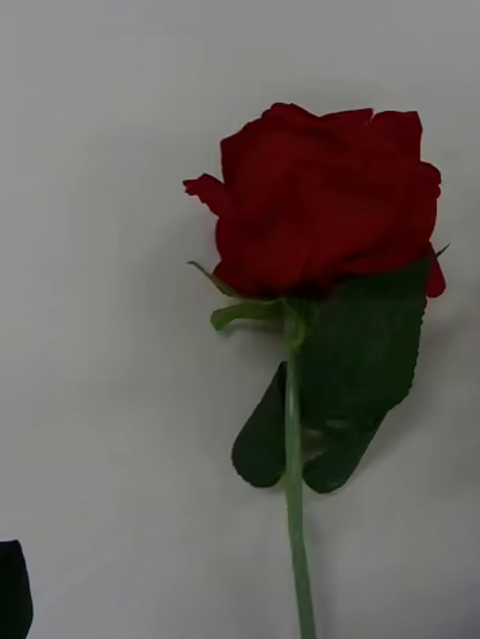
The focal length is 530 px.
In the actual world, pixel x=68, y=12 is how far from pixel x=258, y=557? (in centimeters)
25.1 cm

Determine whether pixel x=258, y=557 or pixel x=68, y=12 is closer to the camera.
pixel x=258, y=557

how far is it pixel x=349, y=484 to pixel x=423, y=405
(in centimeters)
4.2 cm

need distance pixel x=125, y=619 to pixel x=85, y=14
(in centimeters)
25.7 cm

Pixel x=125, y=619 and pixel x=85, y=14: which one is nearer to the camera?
pixel x=125, y=619

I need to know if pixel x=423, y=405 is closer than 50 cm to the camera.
yes

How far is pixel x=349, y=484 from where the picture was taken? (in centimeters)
20.3 cm

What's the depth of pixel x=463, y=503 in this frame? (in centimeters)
20.0 cm

